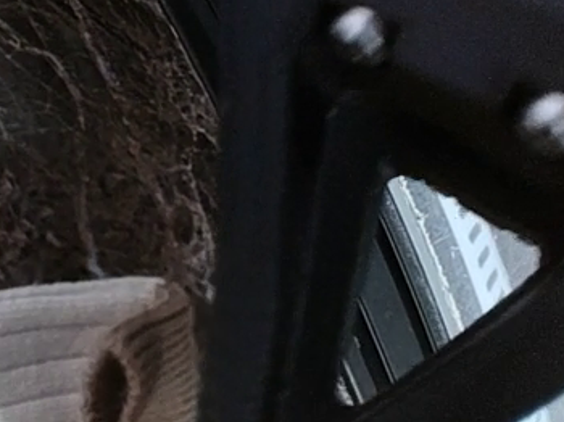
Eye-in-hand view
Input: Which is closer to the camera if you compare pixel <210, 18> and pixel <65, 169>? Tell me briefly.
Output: Of pixel <65, 169> and pixel <210, 18>, the one nearer the lens is pixel <65, 169>.
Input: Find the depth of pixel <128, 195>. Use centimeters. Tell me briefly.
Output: Along the camera's viewing axis, pixel <128, 195> is 11 centimetres out.
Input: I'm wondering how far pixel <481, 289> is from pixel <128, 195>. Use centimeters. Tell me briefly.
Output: The vector from pixel <128, 195> to pixel <481, 289> has a length of 16 centimetres.
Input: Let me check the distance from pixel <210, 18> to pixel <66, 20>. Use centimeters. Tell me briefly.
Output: The straight-line distance between pixel <210, 18> and pixel <66, 20> is 5 centimetres.
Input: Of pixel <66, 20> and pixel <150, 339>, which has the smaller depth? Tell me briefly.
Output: Weighing pixel <66, 20> against pixel <150, 339> for camera distance, the nearer is pixel <150, 339>.
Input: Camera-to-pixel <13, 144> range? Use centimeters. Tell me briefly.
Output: Pixel <13, 144> appears at a camera distance of 10 centimetres.
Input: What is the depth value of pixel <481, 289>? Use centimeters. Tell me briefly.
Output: Pixel <481, 289> has a depth from the camera of 22 centimetres.
